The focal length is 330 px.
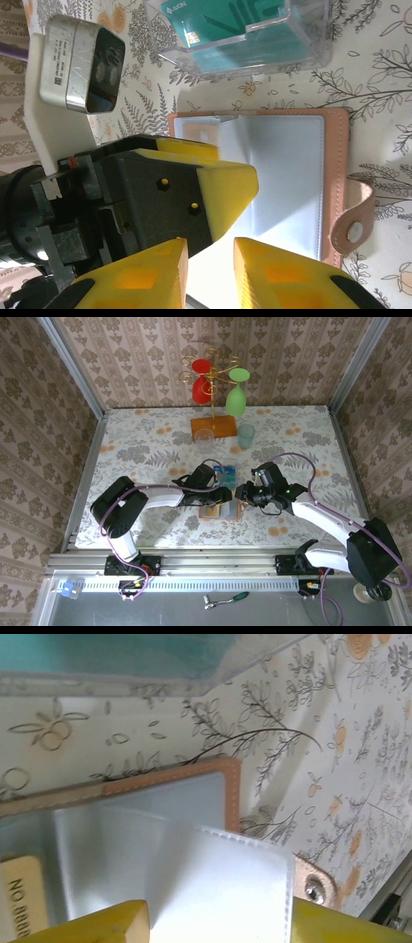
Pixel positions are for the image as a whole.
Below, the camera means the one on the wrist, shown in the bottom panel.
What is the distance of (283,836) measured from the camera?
0.603ft

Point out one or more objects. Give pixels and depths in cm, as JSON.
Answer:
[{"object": "pocket leaf", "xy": [219, 869], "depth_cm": 8.2}]

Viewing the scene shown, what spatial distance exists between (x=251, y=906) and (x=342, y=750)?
0.544 ft

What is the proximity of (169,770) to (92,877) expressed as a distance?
0.136 feet

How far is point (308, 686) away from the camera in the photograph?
17.0cm

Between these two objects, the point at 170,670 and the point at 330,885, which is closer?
the point at 170,670

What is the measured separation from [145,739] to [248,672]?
0.057 m

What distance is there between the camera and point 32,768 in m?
0.084

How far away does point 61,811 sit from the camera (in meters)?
0.086

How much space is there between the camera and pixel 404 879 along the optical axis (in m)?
0.437

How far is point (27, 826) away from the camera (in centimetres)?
7.9

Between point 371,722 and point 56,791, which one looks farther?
point 371,722

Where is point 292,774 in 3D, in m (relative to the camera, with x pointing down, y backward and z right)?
(-0.007, -0.177, 0.046)

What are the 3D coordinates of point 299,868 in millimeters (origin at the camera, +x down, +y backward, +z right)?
(32, -135, 38)

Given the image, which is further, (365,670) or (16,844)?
(365,670)

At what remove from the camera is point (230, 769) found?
130 millimetres

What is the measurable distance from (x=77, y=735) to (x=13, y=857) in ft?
0.114

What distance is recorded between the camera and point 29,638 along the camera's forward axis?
0.210ft
